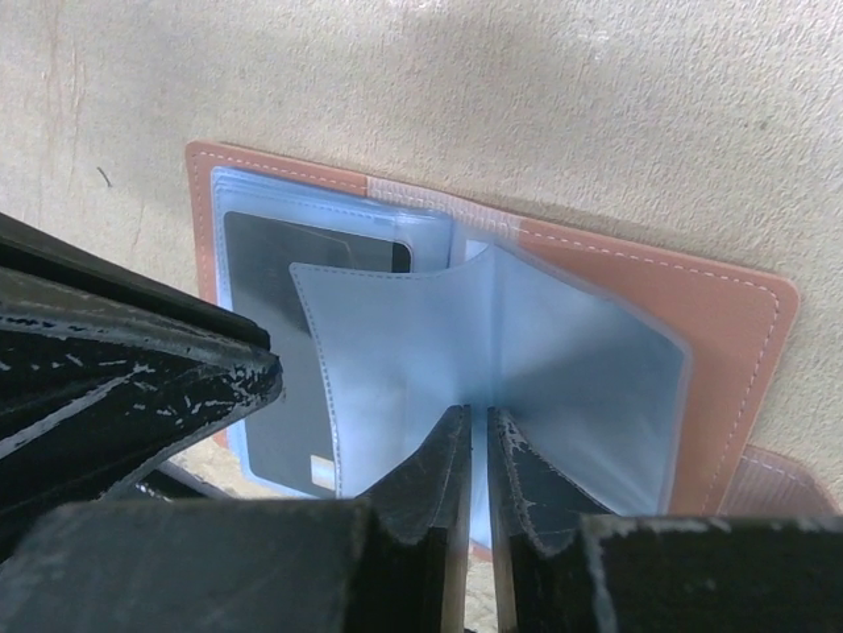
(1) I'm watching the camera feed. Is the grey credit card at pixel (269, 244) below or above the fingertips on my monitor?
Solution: The grey credit card at pixel (269, 244) appears above the fingertips in the photo.
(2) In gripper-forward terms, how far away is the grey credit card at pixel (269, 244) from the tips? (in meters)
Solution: Roughly 0.036 meters.
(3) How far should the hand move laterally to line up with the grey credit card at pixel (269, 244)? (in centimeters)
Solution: Around 5.5 centimeters left.
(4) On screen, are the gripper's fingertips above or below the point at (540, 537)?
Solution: In the camera image, the gripper's fingertips are above the point at (540, 537).
